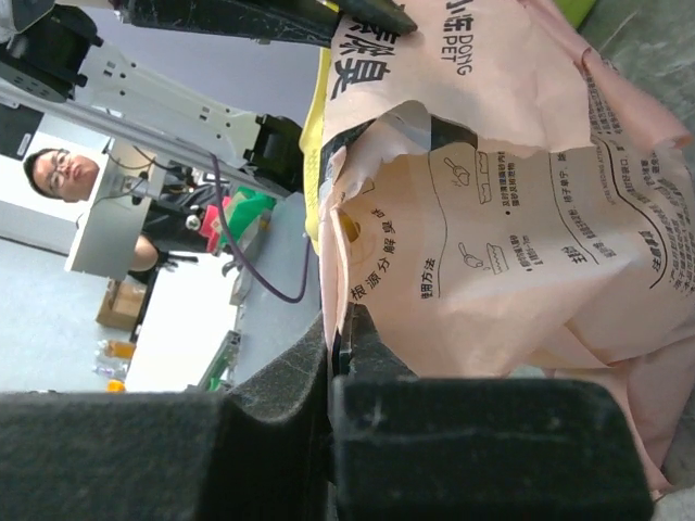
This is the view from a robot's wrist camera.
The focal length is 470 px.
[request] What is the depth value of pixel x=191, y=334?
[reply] Roughly 3184 mm.
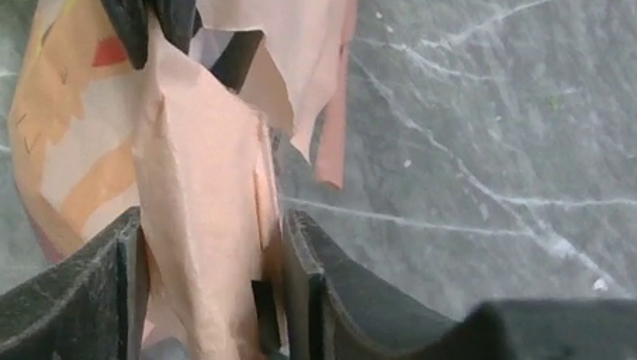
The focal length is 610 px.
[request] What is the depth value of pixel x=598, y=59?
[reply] Roughly 442 mm.
